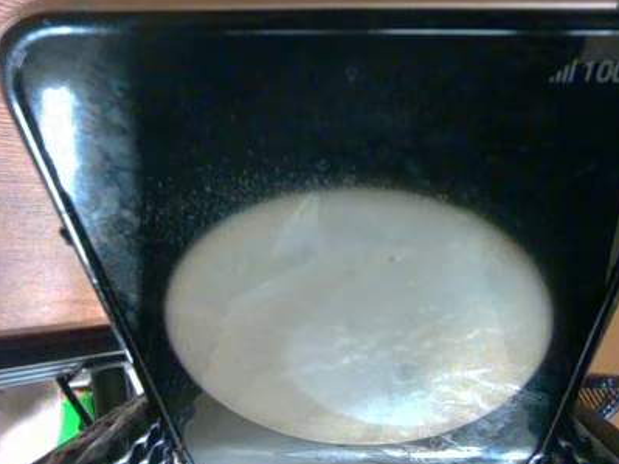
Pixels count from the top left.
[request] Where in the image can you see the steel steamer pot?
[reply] No steel steamer pot in view
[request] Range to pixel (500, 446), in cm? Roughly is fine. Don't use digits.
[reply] Eight centimetres
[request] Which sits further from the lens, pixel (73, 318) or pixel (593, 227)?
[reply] Pixel (73, 318)
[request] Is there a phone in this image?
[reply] Yes
